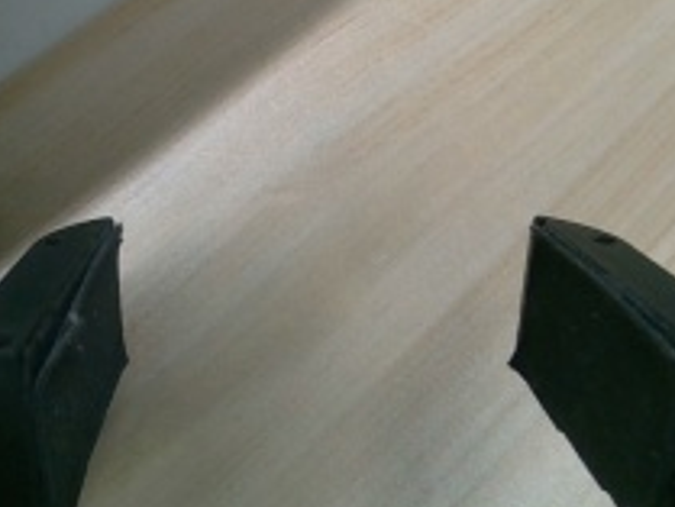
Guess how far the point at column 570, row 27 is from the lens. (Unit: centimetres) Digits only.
16.2
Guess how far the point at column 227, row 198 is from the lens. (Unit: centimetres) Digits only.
13.1
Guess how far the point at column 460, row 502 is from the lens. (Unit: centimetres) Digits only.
13.9
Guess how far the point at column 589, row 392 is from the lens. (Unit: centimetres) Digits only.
8.8
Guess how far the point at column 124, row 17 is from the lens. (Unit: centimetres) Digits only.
12.9
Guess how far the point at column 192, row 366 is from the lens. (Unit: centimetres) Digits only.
12.5
